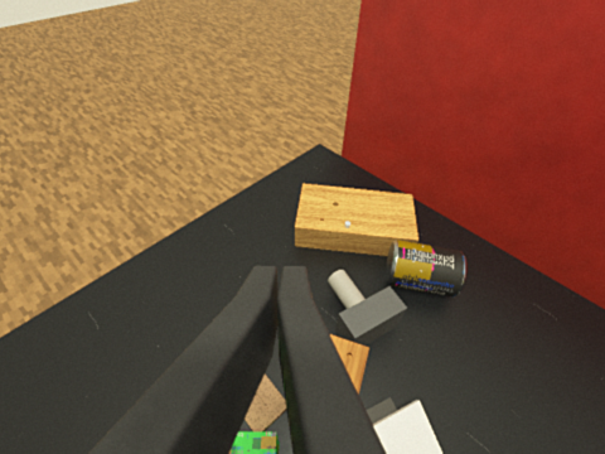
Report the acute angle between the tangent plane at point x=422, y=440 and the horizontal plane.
22 deg
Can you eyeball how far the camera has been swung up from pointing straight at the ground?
41 deg
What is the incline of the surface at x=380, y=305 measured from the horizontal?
0 deg
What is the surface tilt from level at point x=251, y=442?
0 deg
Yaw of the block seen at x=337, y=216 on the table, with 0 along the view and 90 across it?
84 deg
